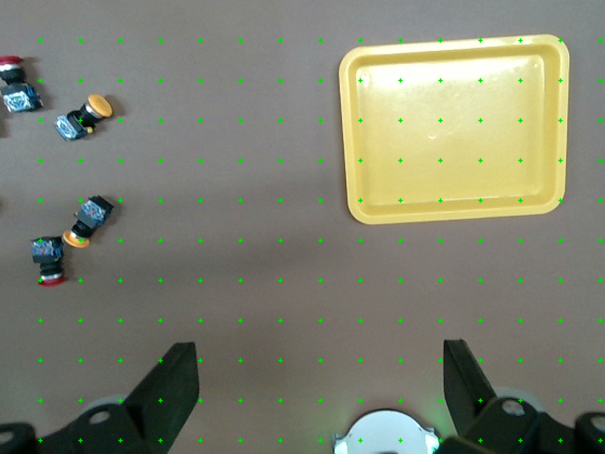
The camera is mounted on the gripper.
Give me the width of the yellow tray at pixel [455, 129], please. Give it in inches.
13.1
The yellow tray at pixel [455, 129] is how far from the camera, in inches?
25.5
